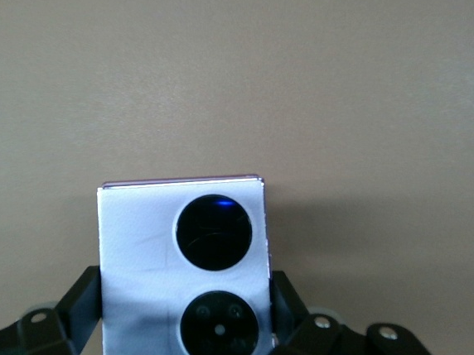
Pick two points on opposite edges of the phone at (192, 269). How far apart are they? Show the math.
True size ≈ 7.3 cm
Endpoints: (101, 274), (269, 266)
Size in pixels = sqrt((269 - 101)^2 + (274 - 266)^2) = 168 px
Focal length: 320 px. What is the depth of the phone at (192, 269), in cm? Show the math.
Distance from the camera = focal length * true size / size in pixels = 320 * 7.3 / 168 = 13.9 cm
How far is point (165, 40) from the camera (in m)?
0.19
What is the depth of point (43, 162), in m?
0.19
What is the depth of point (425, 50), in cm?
19.0
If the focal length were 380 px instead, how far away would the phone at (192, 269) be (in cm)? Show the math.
Distance from the camera = focal length * true size / size in pixels = 380 * 7.3 / 168 = 16.5 cm
